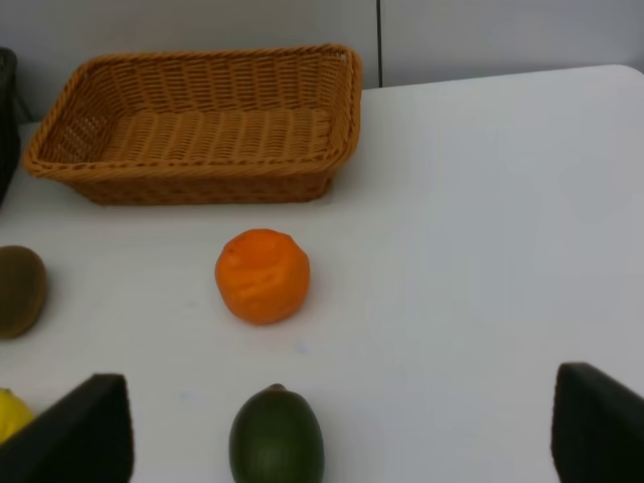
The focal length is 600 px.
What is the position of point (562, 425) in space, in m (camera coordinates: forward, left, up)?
(0.115, -0.046, -0.034)

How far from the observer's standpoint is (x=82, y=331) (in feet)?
1.566

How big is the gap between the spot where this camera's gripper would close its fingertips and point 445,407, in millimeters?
305

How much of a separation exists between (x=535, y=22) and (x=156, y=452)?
0.559m

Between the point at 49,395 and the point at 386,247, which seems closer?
the point at 49,395

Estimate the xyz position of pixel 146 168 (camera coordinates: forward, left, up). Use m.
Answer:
(0.503, 0.144, 0.064)

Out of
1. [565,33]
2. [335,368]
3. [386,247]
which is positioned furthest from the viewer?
[565,33]

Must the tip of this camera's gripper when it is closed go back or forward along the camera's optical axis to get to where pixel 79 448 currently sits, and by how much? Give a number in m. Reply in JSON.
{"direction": "back", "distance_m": 0.021}

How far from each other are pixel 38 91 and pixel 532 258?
588 millimetres

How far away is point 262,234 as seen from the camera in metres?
0.451

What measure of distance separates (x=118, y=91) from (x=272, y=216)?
0.820ft

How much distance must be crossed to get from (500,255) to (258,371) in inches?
8.43

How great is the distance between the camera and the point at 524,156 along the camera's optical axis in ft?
1.871

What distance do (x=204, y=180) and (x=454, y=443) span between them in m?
0.292

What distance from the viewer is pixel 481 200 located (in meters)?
0.535

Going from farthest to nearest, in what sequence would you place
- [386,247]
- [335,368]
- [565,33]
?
1. [565,33]
2. [386,247]
3. [335,368]

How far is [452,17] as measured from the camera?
648mm

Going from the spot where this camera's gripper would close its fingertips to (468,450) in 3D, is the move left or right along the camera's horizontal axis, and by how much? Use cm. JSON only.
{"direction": "right", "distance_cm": 8.8}

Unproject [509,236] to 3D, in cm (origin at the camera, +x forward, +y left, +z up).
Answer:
(50.2, -15.6, 0.7)

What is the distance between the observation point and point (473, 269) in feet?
1.584

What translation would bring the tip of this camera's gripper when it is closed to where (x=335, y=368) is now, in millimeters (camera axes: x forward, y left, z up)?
(313, -6, -57)

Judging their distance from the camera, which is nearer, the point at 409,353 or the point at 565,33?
the point at 409,353

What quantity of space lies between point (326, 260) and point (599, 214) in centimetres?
23.0

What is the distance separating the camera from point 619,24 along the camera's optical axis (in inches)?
25.40

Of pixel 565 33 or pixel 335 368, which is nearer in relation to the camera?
pixel 335 368

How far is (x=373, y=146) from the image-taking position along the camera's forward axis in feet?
1.977

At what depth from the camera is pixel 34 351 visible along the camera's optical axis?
46.8cm
